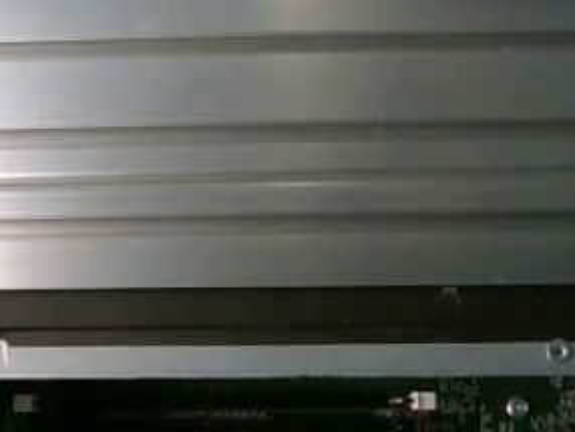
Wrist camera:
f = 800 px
the spot at x=370, y=63/the spot at x=547, y=370 farther from lens	The spot at x=370, y=63.
depth to the spot at x=240, y=368	16.0 centimetres.
the spot at x=547, y=370 distance from the spot at x=370, y=63	21.9 centimetres.
viewer distance to the spot at x=266, y=107	35.2 centimetres.
camera range to the spot at x=206, y=169	34.5 centimetres.
the spot at x=449, y=111 ↔ the spot at x=266, y=107 distance	7.8 centimetres.
the spot at x=216, y=167 depth	34.6 centimetres.
